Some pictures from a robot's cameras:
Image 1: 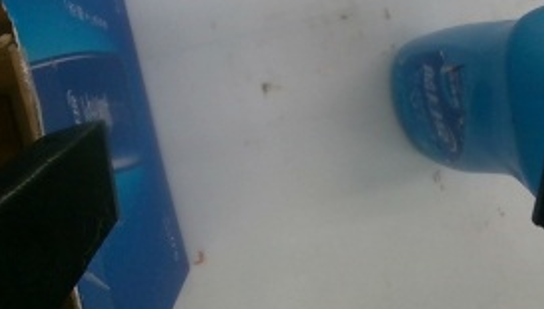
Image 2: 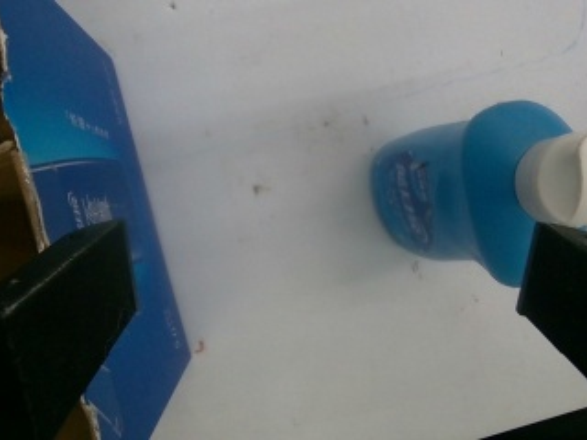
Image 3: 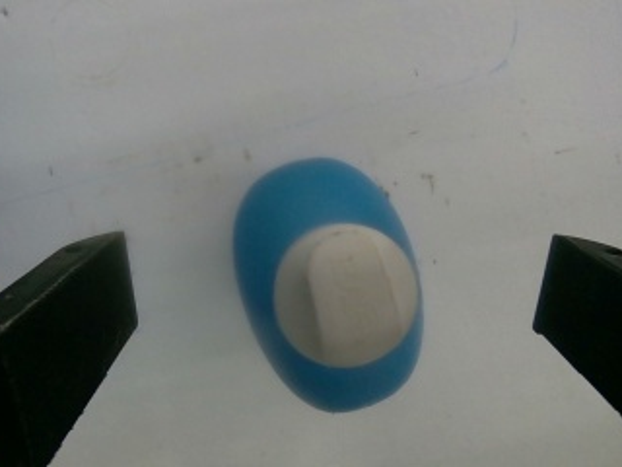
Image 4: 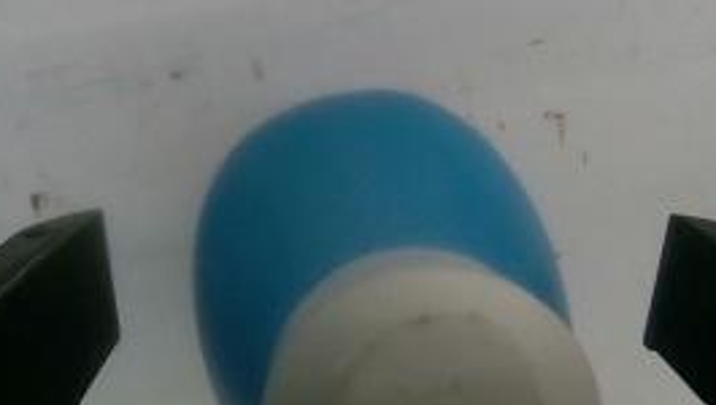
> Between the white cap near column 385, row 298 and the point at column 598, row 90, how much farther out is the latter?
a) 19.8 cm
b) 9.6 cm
a) 19.8 cm
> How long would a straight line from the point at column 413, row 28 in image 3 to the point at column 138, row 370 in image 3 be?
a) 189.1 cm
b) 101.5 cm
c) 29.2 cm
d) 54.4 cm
c) 29.2 cm
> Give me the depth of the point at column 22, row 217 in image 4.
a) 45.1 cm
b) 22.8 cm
b) 22.8 cm
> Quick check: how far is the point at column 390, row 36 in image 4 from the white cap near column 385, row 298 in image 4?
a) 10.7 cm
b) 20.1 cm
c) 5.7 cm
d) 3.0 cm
b) 20.1 cm
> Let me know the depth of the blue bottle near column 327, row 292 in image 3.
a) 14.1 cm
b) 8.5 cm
b) 8.5 cm
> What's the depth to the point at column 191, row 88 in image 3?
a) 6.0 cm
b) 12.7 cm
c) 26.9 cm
c) 26.9 cm
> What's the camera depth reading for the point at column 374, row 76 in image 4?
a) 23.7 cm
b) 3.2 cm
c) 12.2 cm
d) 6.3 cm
a) 23.7 cm
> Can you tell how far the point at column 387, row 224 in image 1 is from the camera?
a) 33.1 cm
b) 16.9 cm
a) 33.1 cm
